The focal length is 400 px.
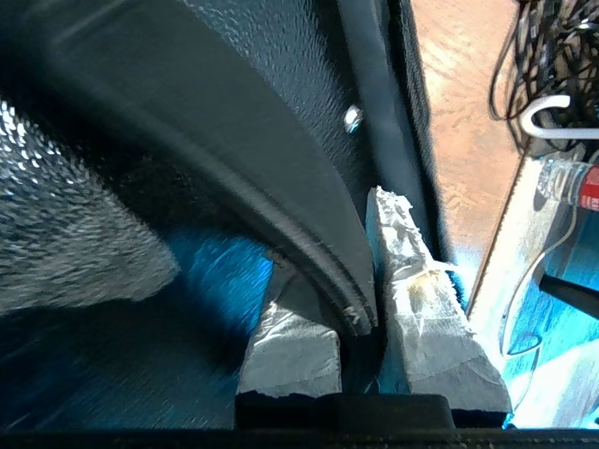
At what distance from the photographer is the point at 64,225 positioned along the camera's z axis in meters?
0.190

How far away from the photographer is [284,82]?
247 millimetres

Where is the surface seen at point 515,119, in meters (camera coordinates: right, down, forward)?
(0.280, -0.137, 0.507)

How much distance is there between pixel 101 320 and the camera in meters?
0.212

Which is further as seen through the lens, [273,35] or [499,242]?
[499,242]

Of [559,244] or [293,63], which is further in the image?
[559,244]

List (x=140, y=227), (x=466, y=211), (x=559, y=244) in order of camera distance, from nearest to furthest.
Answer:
(x=140, y=227)
(x=466, y=211)
(x=559, y=244)

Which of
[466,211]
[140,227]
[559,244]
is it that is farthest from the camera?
[559,244]

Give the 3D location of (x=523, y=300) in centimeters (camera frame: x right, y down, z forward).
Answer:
(40.5, 13.8, 70.4)

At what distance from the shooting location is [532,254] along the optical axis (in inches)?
26.23

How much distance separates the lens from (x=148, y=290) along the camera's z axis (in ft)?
0.741

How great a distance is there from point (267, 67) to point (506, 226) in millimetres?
479

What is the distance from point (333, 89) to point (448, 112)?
18.9cm

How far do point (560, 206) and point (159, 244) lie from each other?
27.33 inches

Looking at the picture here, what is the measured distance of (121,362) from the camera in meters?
0.224

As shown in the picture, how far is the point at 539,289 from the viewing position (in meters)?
0.741

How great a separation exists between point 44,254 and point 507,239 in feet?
1.942

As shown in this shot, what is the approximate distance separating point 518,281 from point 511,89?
340 millimetres

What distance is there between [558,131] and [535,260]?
10.11 inches

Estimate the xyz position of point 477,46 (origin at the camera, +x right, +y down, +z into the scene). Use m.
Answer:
(0.184, -0.184, 0.403)

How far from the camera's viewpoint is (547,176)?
1.969 ft

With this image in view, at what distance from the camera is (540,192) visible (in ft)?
2.003
